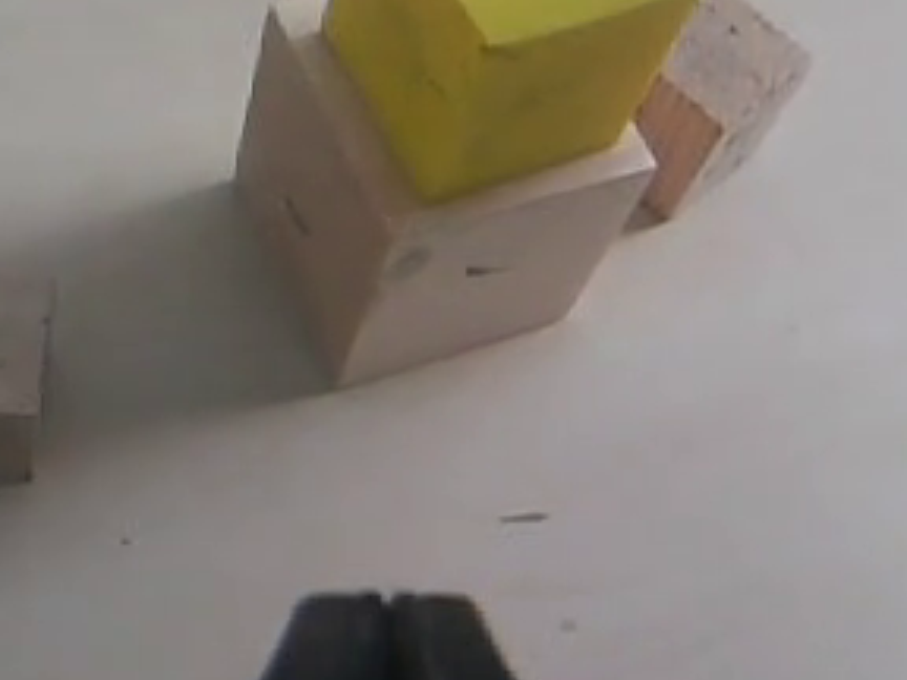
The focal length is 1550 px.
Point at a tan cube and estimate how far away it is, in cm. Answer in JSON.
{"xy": [407, 281], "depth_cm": 39.9}
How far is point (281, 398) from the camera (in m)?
0.44
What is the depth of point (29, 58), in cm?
48.3
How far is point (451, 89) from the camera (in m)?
0.35
